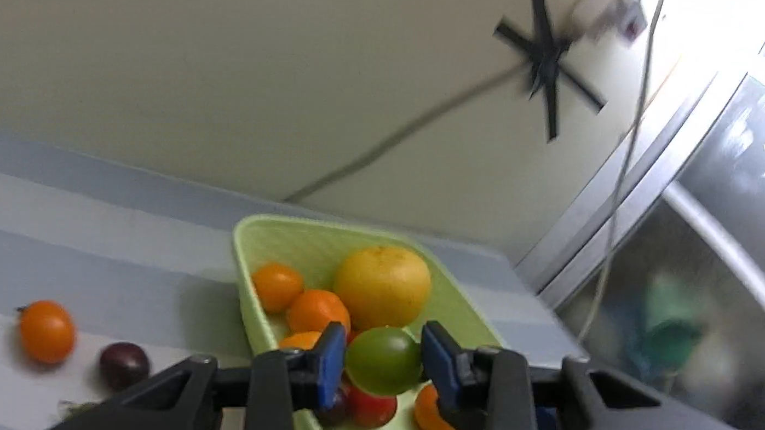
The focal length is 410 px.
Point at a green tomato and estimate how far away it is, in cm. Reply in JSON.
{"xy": [384, 361], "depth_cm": 13.5}
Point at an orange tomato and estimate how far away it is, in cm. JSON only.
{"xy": [277, 284], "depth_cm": 23.7}
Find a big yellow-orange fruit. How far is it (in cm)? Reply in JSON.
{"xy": [384, 284], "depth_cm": 25.4}
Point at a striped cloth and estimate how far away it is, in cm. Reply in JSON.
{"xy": [128, 247], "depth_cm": 22.5}
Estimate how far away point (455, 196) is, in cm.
49.2
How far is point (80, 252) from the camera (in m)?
0.20
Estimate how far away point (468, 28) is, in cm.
34.3
